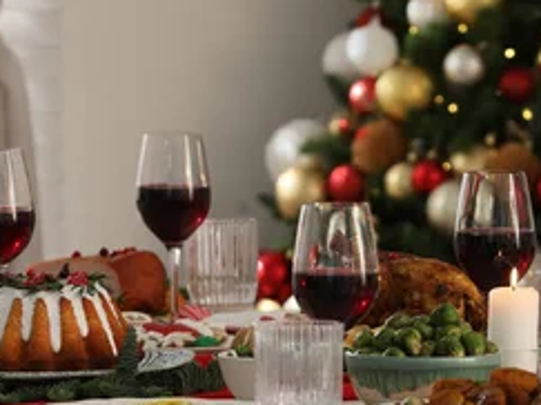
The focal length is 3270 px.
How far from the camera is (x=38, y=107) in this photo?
7.54 meters

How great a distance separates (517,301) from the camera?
317 cm

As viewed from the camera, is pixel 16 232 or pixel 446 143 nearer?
pixel 16 232

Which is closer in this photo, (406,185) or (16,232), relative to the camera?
(16,232)

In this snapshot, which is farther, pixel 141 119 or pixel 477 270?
pixel 141 119

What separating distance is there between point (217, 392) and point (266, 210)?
4664mm

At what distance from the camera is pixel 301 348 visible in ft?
8.46

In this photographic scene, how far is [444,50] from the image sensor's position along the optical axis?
731cm

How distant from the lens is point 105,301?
3.39 m

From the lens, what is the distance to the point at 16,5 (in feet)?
24.7

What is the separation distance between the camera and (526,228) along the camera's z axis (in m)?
3.39

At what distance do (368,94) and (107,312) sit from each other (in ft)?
13.4

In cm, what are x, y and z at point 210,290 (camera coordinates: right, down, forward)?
(-7, 11, 402)

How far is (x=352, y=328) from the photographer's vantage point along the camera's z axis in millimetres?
3610

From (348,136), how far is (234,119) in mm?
477

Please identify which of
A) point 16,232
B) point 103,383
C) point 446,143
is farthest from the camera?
point 446,143

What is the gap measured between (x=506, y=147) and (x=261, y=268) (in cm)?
65

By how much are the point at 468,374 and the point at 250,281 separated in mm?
974

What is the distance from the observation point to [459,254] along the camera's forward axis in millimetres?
3416

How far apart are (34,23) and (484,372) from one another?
454cm

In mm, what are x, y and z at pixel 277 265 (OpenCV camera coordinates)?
(15, 144, 7455)

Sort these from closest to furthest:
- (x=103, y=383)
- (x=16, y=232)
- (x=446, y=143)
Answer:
1. (x=103, y=383)
2. (x=16, y=232)
3. (x=446, y=143)

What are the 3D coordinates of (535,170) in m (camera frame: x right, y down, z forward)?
(0.58, -0.07, 7.13)
